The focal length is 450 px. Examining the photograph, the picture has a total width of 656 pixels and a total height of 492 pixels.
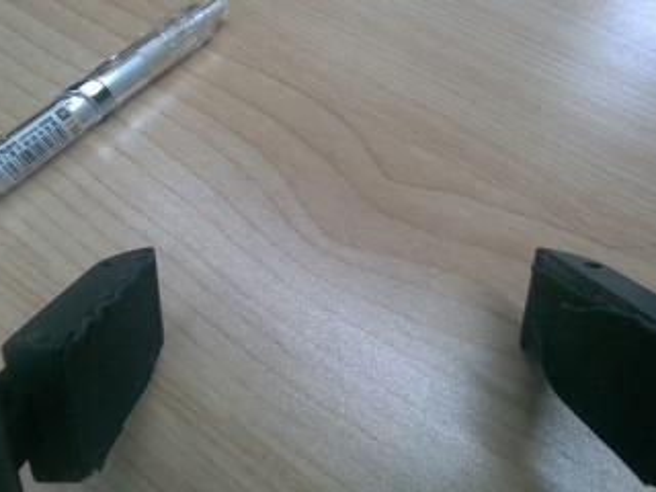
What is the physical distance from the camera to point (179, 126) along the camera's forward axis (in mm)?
130

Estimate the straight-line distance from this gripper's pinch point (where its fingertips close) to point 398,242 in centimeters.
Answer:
1.7

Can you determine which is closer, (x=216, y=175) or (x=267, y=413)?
(x=267, y=413)

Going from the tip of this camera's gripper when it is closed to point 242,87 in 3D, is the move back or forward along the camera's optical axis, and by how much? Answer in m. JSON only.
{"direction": "forward", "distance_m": 0.026}

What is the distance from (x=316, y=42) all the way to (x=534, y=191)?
3.33 inches

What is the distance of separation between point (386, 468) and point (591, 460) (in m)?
0.04

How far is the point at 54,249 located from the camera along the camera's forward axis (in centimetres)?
11.0

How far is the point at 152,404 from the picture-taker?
0.09 metres

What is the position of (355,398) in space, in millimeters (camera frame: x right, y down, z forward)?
(6, 33, 96)

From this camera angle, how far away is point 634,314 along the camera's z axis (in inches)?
2.61

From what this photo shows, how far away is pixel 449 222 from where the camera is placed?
0.12 metres

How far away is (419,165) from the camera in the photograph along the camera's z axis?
0.416 feet

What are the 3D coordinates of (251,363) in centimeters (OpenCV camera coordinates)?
(-1.7, 2.6, 9.9)

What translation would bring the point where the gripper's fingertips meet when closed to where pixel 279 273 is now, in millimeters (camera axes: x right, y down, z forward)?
(-14, 0, -3)

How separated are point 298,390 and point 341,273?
1.17 inches

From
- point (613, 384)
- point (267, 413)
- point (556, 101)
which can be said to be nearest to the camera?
point (613, 384)

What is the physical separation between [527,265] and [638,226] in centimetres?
3.3

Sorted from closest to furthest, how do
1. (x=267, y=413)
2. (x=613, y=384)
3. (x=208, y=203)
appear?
(x=613, y=384), (x=267, y=413), (x=208, y=203)

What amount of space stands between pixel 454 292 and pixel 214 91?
93 millimetres

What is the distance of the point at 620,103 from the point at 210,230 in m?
0.13

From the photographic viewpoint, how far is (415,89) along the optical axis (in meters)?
0.14

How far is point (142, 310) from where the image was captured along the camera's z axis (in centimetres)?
7.8

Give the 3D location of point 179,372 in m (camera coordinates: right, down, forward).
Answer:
(-0.033, 0.028, 0.097)

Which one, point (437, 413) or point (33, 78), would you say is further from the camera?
point (33, 78)

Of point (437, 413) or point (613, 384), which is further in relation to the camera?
point (437, 413)

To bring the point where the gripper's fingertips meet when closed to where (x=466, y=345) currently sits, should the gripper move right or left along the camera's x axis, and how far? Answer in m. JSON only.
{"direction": "right", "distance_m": 0.029}

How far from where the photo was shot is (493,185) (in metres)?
0.12
